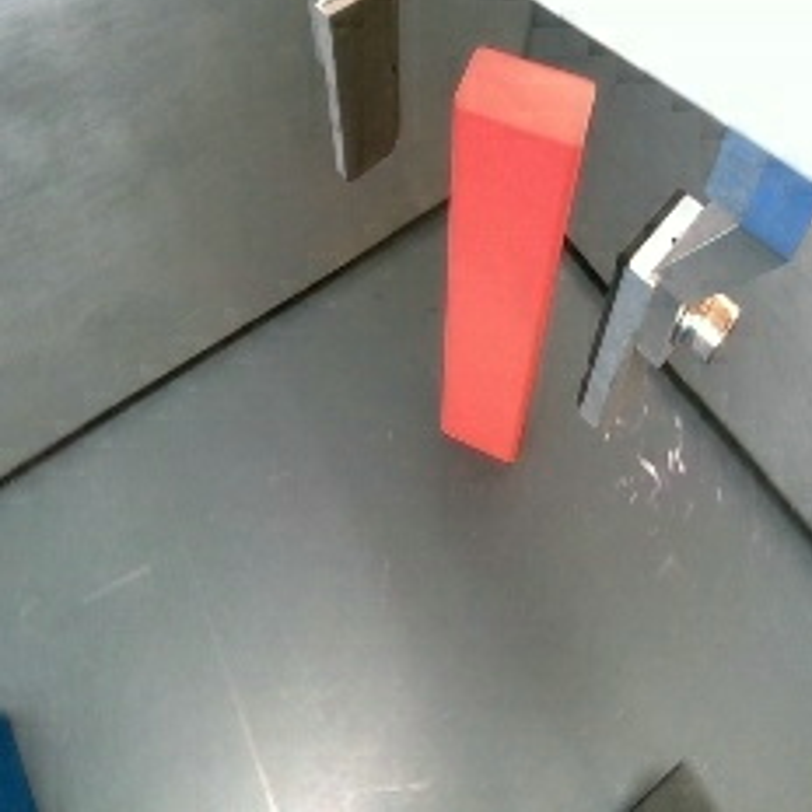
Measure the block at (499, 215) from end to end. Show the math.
True size ~ 14.7 cm
Edges: (453, 435), (532, 65)
Size in pixels = sqrt((532 - 453)**2 + (435 - 65)**2) = 378 px
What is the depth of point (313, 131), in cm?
31.0
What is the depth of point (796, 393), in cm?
26.4
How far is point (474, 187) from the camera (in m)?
0.180
